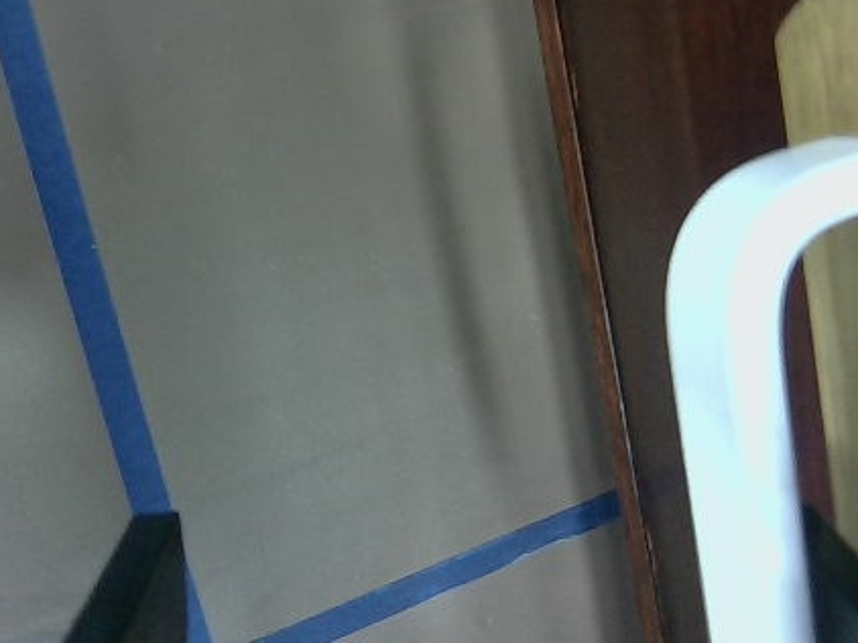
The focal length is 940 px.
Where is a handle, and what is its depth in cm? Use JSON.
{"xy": [741, 393], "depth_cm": 13.0}
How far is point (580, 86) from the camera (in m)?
0.259
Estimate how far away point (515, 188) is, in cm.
28.2
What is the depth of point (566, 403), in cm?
29.6
